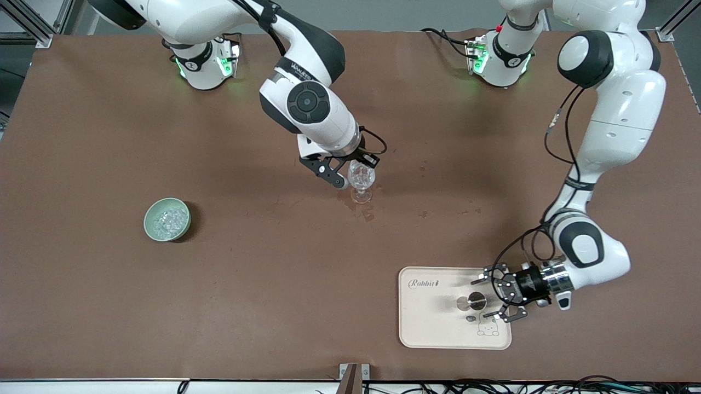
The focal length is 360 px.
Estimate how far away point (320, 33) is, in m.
0.61
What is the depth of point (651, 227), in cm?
108.7
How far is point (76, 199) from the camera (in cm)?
116.0
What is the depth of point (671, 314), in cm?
99.7
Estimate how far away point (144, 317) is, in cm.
102.8
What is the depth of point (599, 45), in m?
0.71
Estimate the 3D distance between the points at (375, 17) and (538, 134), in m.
1.68
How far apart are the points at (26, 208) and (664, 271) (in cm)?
194.1
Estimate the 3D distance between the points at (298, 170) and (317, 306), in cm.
43.5
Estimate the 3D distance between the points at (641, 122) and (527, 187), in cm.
45.8
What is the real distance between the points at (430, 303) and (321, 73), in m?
0.71
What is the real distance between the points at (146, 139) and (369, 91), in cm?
78.7
